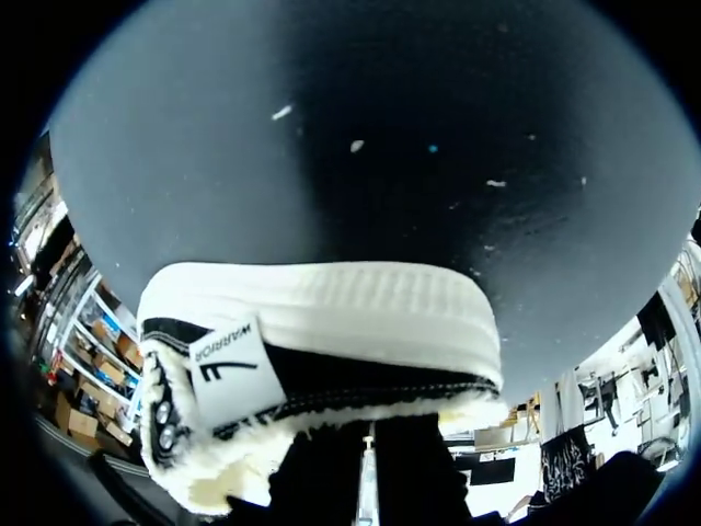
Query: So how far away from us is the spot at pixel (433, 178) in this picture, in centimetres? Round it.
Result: 5 cm.
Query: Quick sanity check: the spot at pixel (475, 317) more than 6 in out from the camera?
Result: No
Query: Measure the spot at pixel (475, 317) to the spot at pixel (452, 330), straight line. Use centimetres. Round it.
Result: Somewhere around 1 cm.
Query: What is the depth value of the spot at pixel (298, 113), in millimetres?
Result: Approximately 46 mm.
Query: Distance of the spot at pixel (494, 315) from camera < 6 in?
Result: Yes
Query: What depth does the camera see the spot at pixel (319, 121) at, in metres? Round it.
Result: Maybe 0.05 m.
